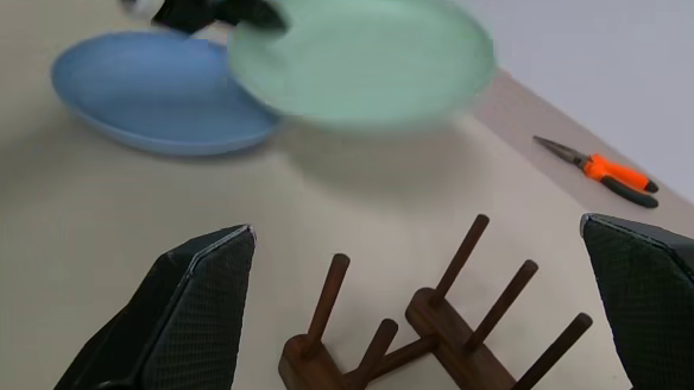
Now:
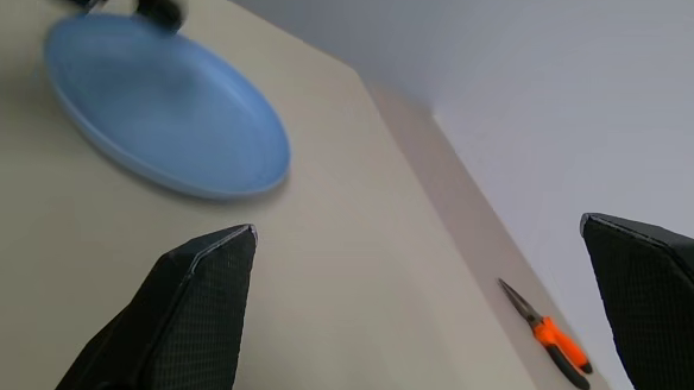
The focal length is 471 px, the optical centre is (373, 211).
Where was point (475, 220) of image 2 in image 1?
[498, 93]
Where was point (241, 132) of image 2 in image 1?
[239, 91]
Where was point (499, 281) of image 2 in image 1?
[535, 138]
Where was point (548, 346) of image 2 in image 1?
[602, 179]
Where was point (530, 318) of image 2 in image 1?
[576, 160]
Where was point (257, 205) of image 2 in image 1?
[273, 144]
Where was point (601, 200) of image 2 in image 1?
[614, 20]
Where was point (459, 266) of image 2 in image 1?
[488, 138]
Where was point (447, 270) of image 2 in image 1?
[476, 144]
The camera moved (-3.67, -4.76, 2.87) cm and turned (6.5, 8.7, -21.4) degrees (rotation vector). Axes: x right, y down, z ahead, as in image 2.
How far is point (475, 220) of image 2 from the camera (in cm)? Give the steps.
In image 1: (498, 93)
Lens distortion: small
Without the rotation = (498, 93) rotated by (-6.5, -8.7, 21.4) degrees = (447, 188)
Disparity in y = 188 − 220 = -32 px
Pixels from centre = 188 − 211 = -23 px
Depth = (focal length × move down − pixels from centre × move ahead) ÷ disparity = (471 × (-4.76) − (-23) × 2.87) ÷ (-32) = (-2241.96 − (-66.01)) ÷ (-32) = -2175.95 ÷ (-32) = 68.0 cm
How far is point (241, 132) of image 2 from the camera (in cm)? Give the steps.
In image 1: (239, 91)
Lens distortion: small
Without the rotation = (239, 91) rotated by (-6.5, -8.7, 21.4) degrees = (210, 87)
Disparity in y = 87 − 132 = -45 px
Pixels from centre = 87 − 211 = -124 px
Depth = (focal length × move down − pixels from centre × move ahead) ÷ disparity = (471 × (-4.76) − (-124) × 2.87) ÷ (-45) = (-2241.96 − (-355.88)) ÷ (-45) = -1886.08 ÷ (-45) = 41.9 cm
